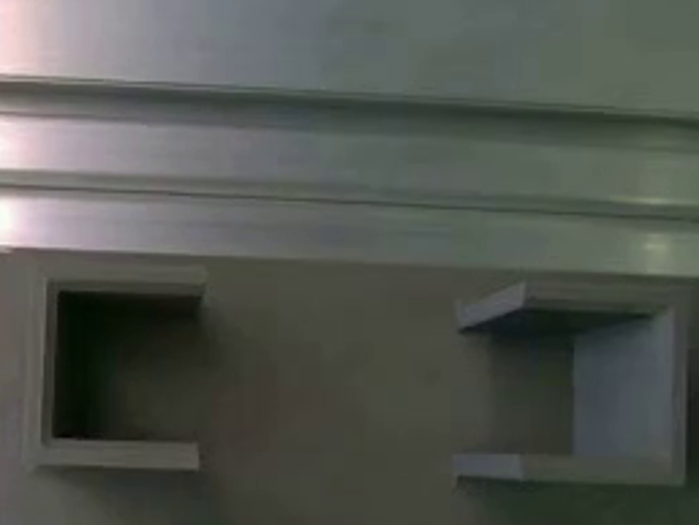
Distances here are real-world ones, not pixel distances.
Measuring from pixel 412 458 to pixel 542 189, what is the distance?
0.072 metres

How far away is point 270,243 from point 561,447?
81mm

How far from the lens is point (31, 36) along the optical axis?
0.250 metres

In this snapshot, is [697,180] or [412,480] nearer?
[412,480]

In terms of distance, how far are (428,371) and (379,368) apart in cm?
1.1

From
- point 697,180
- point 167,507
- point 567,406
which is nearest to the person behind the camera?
point 167,507

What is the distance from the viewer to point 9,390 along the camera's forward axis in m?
0.229

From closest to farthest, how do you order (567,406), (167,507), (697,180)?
(167,507)
(567,406)
(697,180)

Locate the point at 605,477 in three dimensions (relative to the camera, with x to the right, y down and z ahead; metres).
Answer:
(0.048, 0.041, 0.214)

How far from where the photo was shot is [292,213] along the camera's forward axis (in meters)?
0.258

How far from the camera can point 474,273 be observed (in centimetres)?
25.7

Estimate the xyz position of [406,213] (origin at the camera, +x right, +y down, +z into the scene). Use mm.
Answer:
(13, -11, 264)

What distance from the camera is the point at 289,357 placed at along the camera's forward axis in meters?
0.244

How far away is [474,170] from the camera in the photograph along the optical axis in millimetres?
269

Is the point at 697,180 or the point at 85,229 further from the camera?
the point at 697,180

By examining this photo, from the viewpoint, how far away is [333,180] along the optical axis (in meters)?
0.261

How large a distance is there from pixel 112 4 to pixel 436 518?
140 mm

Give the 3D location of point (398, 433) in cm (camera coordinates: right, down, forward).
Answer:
(1.1, 3.9, 24.7)

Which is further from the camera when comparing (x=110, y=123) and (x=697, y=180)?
(x=697, y=180)

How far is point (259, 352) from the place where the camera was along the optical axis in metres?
0.243

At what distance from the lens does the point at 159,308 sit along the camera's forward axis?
227 millimetres

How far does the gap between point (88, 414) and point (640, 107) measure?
0.490 feet
